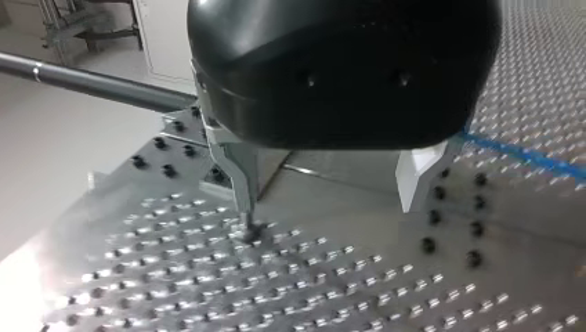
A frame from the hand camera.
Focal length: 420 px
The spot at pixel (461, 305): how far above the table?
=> 0 millimeters
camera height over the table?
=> 223 millimeters
